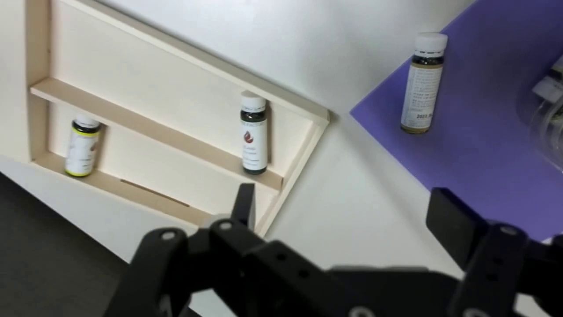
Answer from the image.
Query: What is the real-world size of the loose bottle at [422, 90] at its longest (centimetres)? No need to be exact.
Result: approx. 8 centimetres
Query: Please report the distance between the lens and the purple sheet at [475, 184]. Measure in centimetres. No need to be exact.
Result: approx. 32 centimetres
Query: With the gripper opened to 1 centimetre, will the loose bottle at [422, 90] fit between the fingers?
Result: no
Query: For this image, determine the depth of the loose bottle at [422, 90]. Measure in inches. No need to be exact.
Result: approx. 10 inches
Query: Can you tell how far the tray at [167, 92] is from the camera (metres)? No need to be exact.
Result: approx. 0.30 metres
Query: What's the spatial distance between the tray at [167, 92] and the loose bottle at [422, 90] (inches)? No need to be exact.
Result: approx. 9 inches
